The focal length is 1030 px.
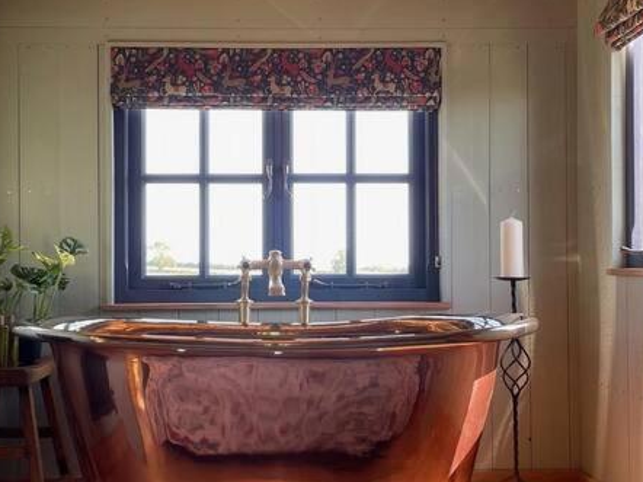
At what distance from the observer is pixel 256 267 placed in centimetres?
348

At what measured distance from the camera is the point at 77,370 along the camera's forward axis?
2.74 meters

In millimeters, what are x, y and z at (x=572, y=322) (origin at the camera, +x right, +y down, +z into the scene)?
(926, 302, 3821)

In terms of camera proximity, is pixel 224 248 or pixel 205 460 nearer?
pixel 205 460

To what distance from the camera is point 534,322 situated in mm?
2957

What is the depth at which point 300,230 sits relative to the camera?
3.89m

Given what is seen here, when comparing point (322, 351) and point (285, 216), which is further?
point (285, 216)

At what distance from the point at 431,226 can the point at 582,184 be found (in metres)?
0.57

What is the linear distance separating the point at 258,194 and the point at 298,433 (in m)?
1.40

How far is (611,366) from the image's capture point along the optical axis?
347cm

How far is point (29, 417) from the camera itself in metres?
3.23

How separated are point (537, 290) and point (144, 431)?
1732mm

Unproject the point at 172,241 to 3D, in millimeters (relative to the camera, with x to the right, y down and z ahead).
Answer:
(-562, 1, 3867)

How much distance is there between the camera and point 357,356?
8.65ft

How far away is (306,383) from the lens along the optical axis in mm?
2654

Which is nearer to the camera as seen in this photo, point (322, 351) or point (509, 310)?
point (322, 351)

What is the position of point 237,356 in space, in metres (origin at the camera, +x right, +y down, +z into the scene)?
(-0.21, 0.29, 2.62)

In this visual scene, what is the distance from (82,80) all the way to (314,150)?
899 mm

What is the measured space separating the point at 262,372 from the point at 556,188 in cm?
165

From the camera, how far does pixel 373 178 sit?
3.90m

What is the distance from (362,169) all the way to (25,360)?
4.64 feet
